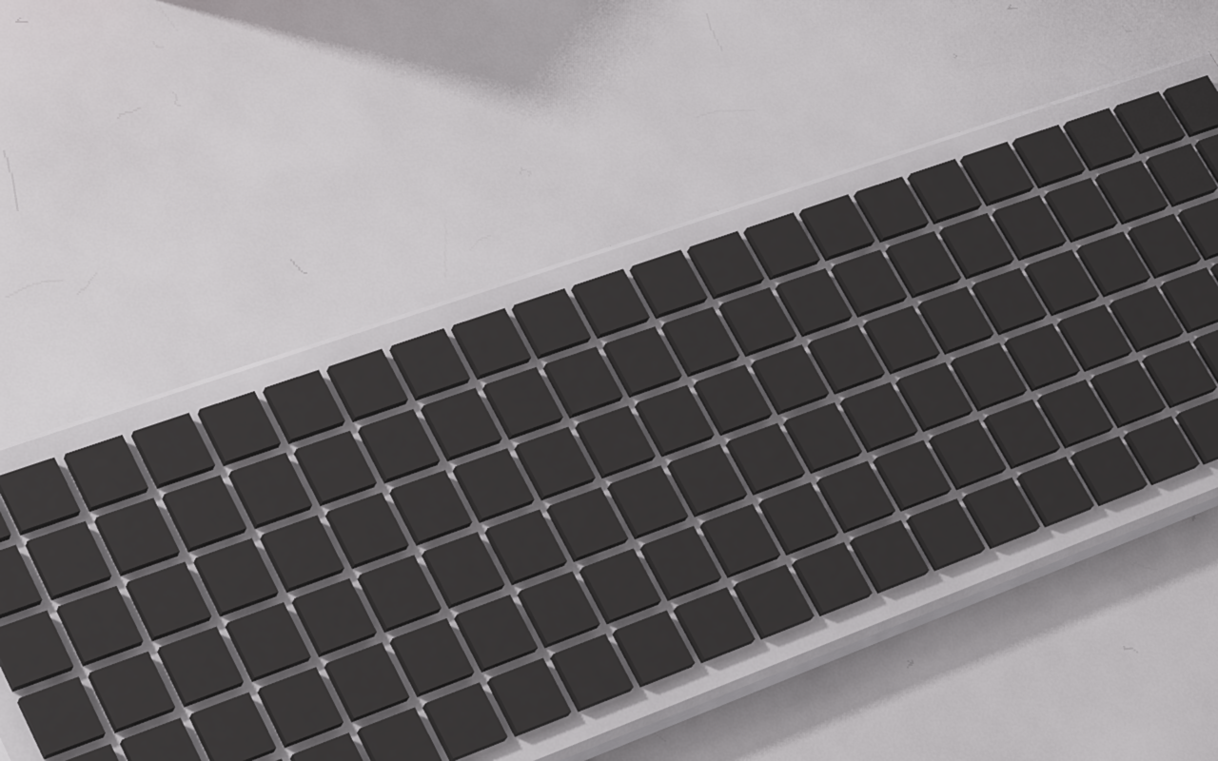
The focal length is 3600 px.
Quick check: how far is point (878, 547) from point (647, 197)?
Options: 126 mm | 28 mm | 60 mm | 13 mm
126 mm
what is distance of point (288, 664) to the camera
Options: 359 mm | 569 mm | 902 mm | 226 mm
902 mm
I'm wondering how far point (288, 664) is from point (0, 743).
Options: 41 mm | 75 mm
75 mm
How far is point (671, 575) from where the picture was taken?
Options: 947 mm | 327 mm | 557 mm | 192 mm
947 mm
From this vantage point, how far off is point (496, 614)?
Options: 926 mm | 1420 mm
926 mm
